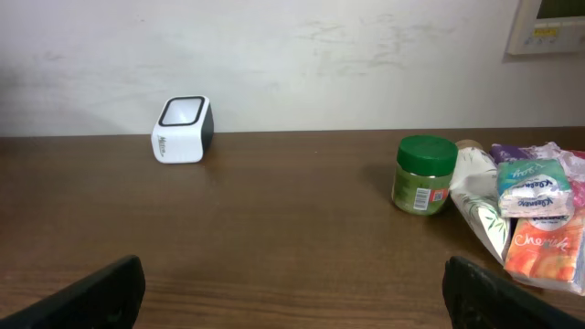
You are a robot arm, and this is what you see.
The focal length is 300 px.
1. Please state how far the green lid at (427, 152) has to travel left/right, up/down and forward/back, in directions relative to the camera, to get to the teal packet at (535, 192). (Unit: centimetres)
7.0 right / 3.9 down / 6.4 back
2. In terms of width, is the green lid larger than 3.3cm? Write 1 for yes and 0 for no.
1
